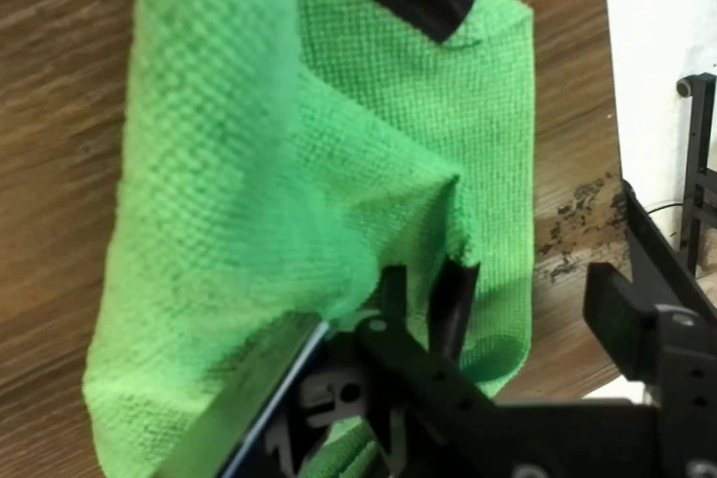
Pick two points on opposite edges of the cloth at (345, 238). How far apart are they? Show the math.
True size ≈ 11.5 cm
Opposite edges: (113, 238), (532, 238)
Size in pixels = 532 - 113 = 419 px
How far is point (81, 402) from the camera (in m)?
0.163
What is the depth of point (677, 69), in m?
0.976
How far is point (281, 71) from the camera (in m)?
0.101
